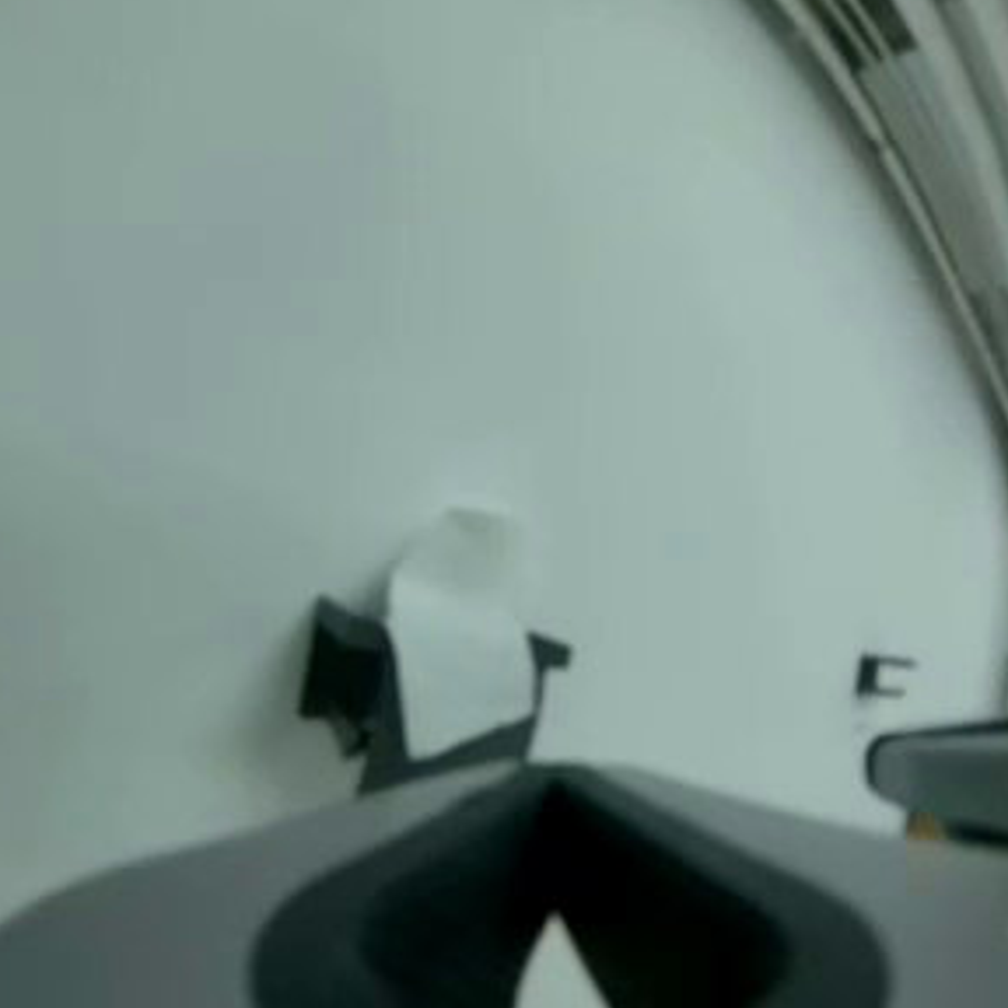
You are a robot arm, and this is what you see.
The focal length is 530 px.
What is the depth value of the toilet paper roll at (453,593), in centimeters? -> Maybe 36.5 cm.
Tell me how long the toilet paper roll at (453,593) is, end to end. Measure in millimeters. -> Best guess, 163 mm.
